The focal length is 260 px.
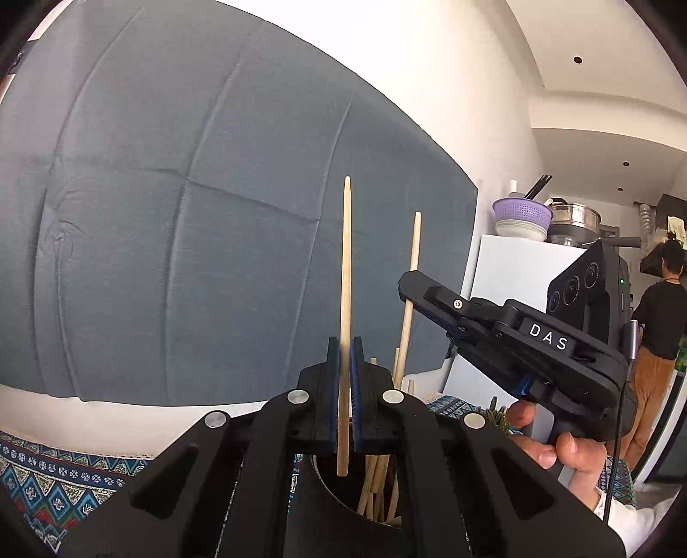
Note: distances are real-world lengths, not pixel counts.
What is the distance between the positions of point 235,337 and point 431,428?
1.105 ft

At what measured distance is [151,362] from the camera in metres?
0.269

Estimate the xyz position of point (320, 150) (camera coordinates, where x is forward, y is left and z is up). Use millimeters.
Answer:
(379, 35, 204)

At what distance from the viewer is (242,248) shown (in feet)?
1.087

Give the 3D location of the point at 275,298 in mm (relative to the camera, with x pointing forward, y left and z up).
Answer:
(378, 98, -27)

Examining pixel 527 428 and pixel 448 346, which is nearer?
pixel 527 428

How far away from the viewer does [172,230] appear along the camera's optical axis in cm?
26.7

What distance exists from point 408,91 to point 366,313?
0.513 metres

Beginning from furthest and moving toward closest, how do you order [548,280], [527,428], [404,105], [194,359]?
1. [548,280]
2. [404,105]
3. [194,359]
4. [527,428]

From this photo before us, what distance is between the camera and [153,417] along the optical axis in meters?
0.271

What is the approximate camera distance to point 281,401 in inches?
2.88

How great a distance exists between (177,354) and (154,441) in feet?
0.527

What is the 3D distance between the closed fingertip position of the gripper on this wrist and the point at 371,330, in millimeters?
412

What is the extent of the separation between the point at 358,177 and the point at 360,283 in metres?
0.190

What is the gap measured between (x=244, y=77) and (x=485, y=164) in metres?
0.878

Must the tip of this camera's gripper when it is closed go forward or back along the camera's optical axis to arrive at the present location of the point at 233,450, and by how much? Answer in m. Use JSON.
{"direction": "back", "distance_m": 0.072}

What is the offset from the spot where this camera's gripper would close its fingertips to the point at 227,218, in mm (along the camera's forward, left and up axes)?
(180, 146, 114)

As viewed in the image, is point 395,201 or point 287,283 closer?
point 287,283

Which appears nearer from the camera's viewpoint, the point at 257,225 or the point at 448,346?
the point at 257,225

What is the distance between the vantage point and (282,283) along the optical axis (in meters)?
0.381

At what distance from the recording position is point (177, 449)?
0.157ft

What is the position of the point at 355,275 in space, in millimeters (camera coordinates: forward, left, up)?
(473, -24, 8)

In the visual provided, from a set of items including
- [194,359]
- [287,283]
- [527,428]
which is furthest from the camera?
[287,283]

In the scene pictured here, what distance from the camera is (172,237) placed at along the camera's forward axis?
0.879ft

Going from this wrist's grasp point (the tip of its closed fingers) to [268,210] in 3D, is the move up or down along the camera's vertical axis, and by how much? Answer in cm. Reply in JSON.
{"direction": "up", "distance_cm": 13.1}

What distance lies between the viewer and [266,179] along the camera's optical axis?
33.5 centimetres

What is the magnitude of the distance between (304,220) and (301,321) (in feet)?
0.519
